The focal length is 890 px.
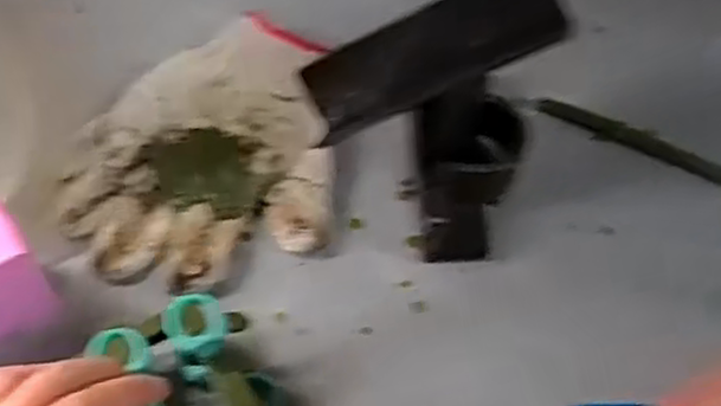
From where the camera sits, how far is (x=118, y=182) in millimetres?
506

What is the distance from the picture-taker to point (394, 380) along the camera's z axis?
0.466 m

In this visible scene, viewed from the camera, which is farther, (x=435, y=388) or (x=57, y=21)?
(x=57, y=21)

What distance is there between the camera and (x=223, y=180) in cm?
50.9

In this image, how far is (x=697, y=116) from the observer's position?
0.600 m

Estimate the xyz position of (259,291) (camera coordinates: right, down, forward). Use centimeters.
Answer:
(-5.6, 4.9, 48.8)

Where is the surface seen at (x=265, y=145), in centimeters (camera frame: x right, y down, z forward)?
(-5.7, -3.3, 52.7)

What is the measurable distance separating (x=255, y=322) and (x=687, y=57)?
0.337 meters

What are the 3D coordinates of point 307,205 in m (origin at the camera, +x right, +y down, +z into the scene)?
(-0.031, 0.002, 0.505)

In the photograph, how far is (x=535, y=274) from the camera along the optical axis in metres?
0.501

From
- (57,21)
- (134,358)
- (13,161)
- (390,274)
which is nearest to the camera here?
(134,358)

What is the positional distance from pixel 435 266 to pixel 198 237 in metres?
0.131

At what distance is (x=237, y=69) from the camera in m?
0.544

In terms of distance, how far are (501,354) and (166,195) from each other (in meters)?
0.204

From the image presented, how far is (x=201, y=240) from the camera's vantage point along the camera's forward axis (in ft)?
1.580

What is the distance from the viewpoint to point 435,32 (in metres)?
0.478

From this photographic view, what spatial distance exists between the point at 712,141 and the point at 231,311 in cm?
32.2

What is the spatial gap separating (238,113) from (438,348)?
18.5 cm

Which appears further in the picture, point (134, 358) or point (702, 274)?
point (702, 274)

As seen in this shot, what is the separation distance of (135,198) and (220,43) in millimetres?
113

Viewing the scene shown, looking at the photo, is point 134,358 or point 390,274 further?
point 390,274

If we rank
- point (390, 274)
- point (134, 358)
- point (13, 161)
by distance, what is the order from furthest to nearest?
point (390, 274)
point (13, 161)
point (134, 358)

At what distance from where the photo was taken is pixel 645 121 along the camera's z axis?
61.4 cm
